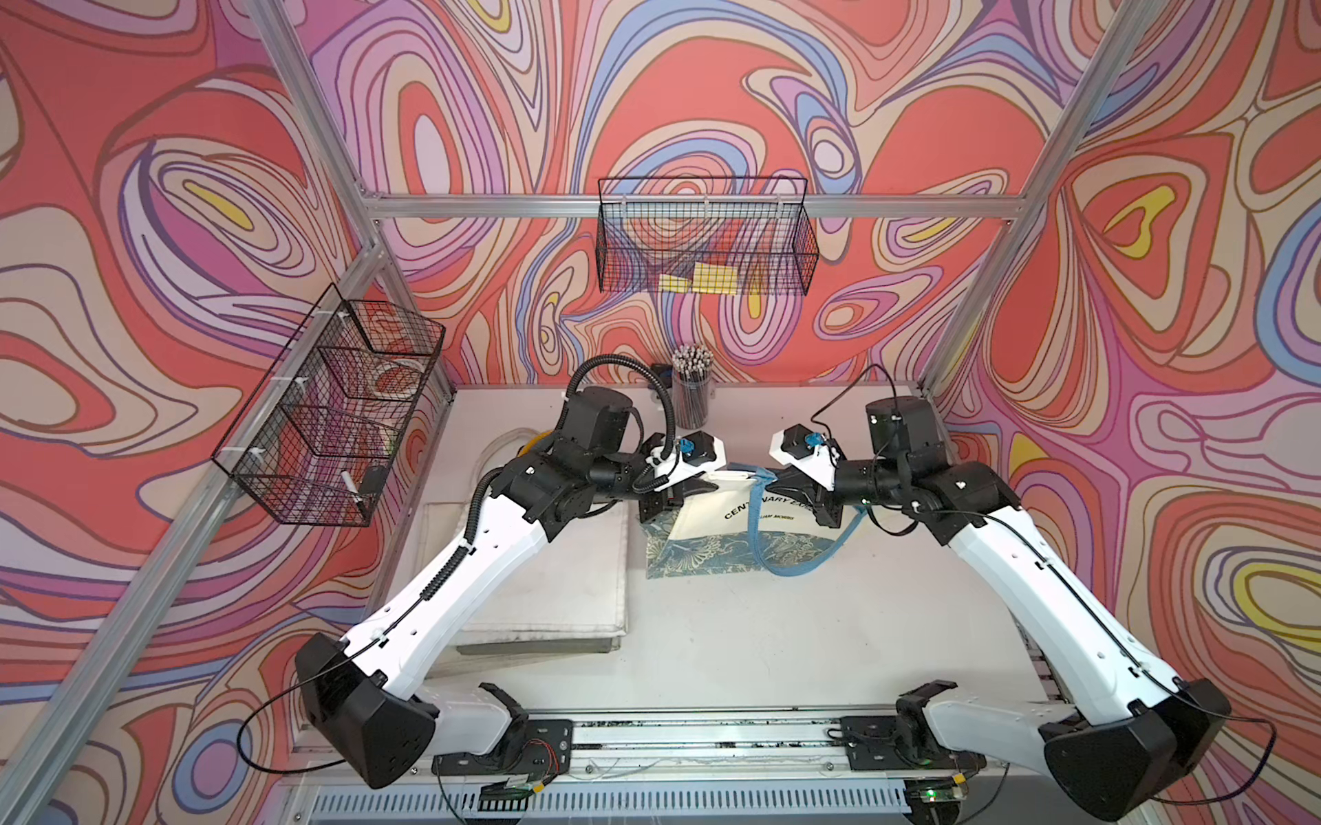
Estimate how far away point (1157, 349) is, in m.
0.684
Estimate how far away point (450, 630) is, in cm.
44.1
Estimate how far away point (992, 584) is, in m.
0.484
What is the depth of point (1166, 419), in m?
0.673
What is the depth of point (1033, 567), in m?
0.455
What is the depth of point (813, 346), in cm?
119.1
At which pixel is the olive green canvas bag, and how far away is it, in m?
(510, 646), 0.807 m
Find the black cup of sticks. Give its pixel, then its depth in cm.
(693, 364), 101.7 cm
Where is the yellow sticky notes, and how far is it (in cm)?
(706, 278), 93.3 cm
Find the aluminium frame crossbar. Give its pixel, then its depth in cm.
(426, 203), 91.0 cm
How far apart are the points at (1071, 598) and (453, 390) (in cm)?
121.9
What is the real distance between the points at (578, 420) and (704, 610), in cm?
51.0
